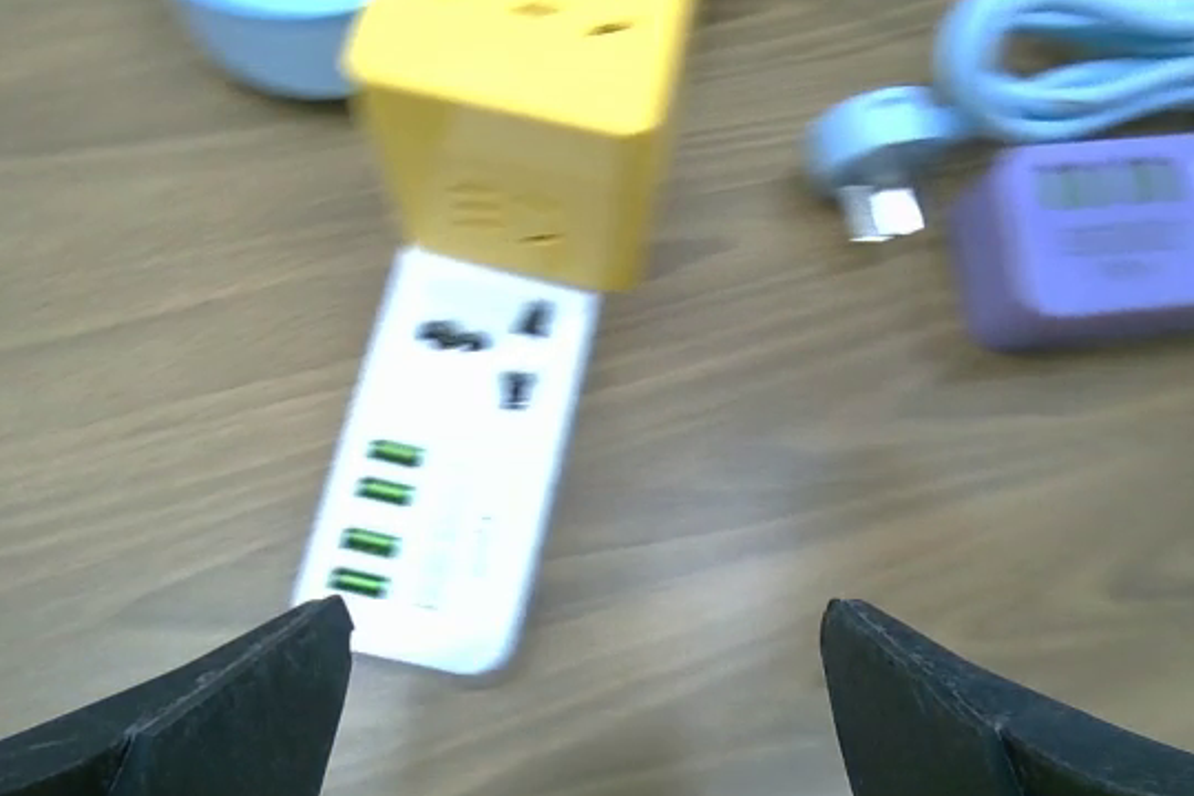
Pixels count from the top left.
Q: To keep a tool well away from the purple power strip at [1113, 239], on which side of the yellow cube at [514, 102] should it wait, left or right in the image?
A: left
Q: Which vertical edge of the frame is not the closest one to the purple power strip at [1113, 239], right or left?
A: left
Q: If the photo were rotated 90 degrees clockwise, which would be further right: the white socket strip at [445, 472] or the yellow cube at [514, 102]?
A: the yellow cube
Q: Scanning the photo from top to bottom, which of the white socket strip at [445, 472] or the purple power strip at [1113, 239] would you reach first?
A: the purple power strip
